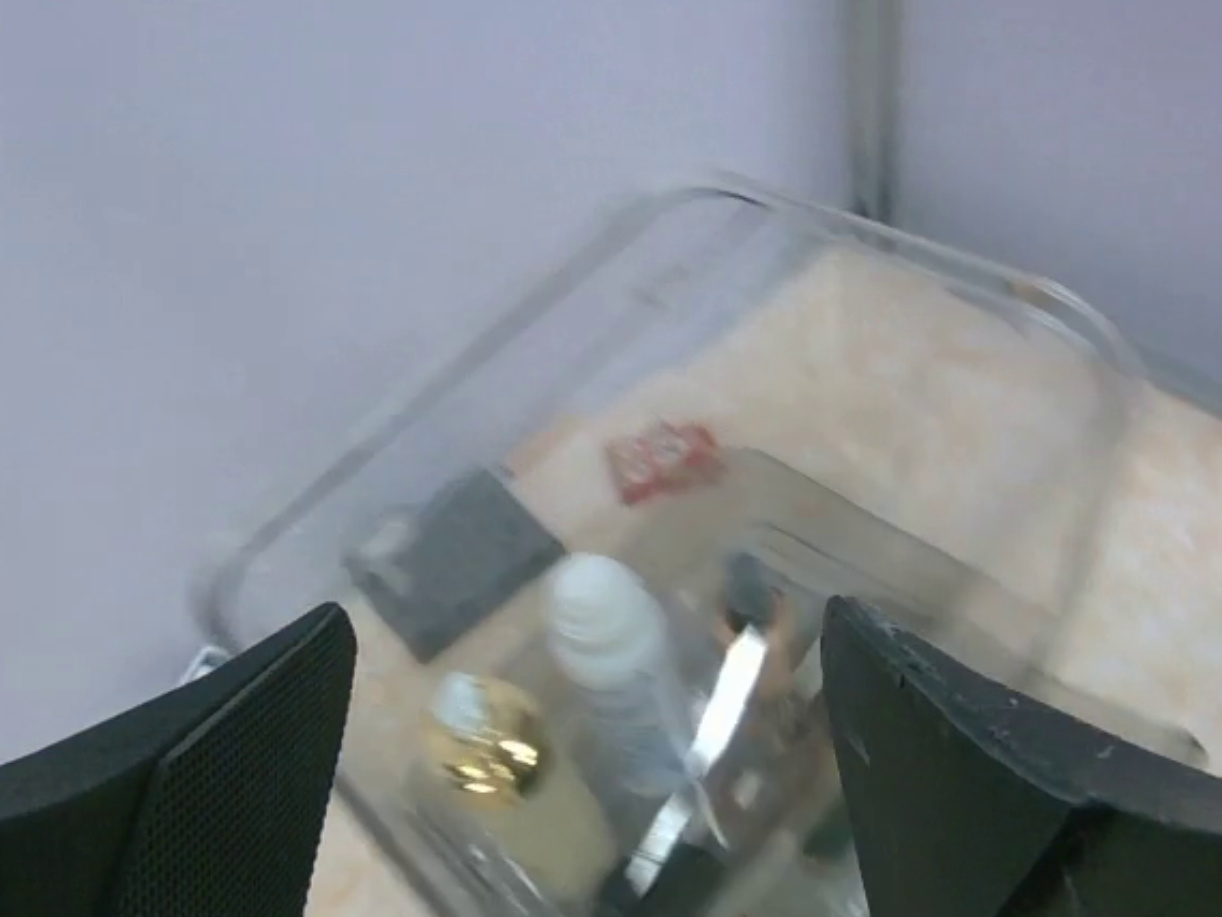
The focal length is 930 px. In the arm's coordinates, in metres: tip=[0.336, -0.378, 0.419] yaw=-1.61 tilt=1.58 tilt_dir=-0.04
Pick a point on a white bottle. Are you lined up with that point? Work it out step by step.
White bottle: pixel (606, 619)
Spot straight below the gripper: below the image
Error right in the image ≈ -0.030 m
Error up in the image ≈ 0.100 m
Image right, in the arm's axes = (cos(yaw), sin(yaw)) = (cos(-1.61), sin(-1.61)) = (-0.039, -0.999)
Image up, in the arm's axes = (-sin(yaw), cos(yaw)) = (0.999, -0.039)
Move = error right * image right + error up * image up = -0.030 * (-0.039, -0.999) + 0.100 * (0.999, -0.039) = (0.101, 0.026) m
Goal = tip + move = (0.336, -0.378) + (0.101, 0.026) = (0.437, -0.352) m
Distance to move = sqrt(0.101^2 + 0.026^2) = 0.104 m
Lined up (within 0.02 m)? 0.104 >= 0.02, so no
